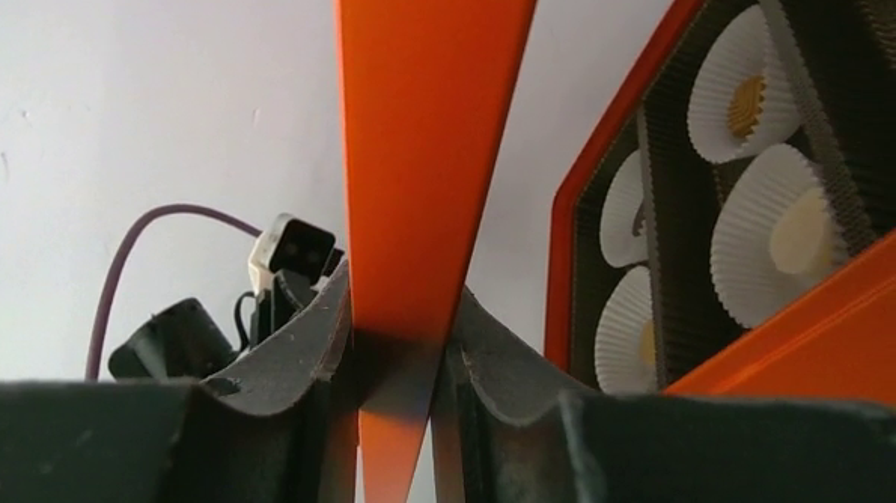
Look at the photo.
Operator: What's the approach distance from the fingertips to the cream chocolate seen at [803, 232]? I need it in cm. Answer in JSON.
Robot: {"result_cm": 4.8}
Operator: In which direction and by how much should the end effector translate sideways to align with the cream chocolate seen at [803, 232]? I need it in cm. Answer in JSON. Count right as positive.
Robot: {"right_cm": 15.0}
